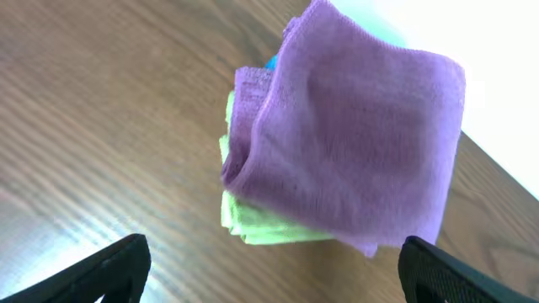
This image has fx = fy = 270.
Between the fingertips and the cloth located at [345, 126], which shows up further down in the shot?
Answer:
the fingertips
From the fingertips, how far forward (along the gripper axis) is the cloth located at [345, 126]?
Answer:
around 8.6 centimetres
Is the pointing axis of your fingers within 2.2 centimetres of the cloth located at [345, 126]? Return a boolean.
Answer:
false
